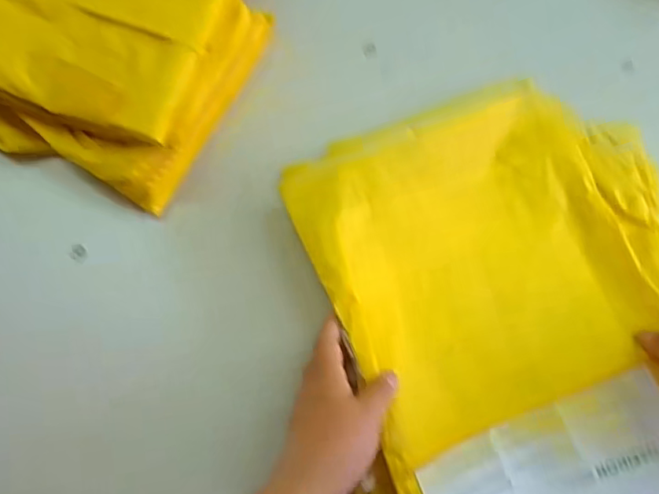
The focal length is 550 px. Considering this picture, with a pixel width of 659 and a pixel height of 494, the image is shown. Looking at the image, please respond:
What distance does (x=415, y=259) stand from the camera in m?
0.460

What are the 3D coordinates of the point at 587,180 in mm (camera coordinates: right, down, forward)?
(214, -56, 511)

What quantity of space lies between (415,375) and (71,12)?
39.3 cm

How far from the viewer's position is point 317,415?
0.354m

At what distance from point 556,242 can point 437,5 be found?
11.08 inches

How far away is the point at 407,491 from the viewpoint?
0.406 m

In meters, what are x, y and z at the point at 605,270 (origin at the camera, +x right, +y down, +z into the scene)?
(0.221, 0.020, 0.495)

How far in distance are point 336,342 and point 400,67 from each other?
1.095 ft

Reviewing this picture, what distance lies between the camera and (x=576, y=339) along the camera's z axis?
47.7 centimetres

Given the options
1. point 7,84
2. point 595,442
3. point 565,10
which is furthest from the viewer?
point 565,10

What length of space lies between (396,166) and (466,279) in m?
0.109

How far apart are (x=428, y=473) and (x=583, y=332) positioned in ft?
0.569

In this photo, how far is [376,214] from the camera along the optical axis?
0.454m

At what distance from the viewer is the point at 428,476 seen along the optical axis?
41.6 cm

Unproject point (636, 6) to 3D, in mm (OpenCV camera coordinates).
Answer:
(282, -226, 575)

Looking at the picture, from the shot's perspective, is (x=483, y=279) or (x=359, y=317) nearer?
(x=359, y=317)

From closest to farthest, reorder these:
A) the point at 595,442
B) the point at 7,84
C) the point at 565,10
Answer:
the point at 7,84, the point at 595,442, the point at 565,10

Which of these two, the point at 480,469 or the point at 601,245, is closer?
the point at 480,469

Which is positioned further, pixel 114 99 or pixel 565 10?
pixel 565 10

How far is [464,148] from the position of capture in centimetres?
49.2

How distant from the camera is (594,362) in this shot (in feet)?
1.549

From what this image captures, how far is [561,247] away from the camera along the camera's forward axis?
497 mm

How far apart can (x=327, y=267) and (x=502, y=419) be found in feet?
0.583
